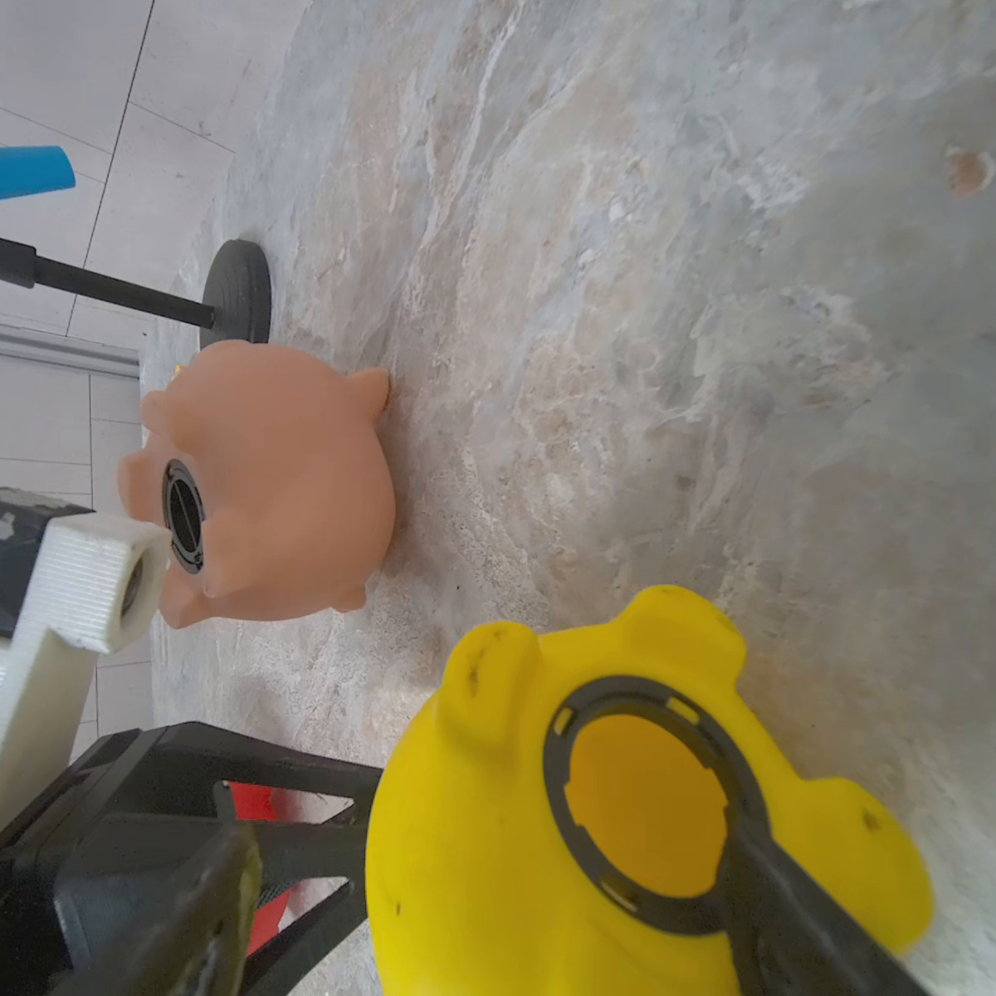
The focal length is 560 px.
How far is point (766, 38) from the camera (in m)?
0.154
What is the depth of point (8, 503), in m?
0.143
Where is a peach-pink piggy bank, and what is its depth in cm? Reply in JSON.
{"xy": [260, 471], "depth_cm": 21.3}
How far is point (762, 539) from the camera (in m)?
0.154
